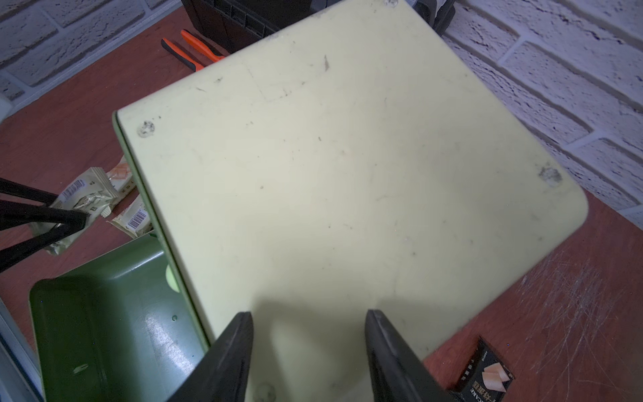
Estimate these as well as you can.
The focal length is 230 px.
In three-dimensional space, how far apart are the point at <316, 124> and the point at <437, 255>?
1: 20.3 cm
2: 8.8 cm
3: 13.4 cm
2
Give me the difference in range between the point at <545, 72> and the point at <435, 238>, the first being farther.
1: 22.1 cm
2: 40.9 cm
1
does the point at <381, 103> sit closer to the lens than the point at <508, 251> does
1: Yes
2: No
2
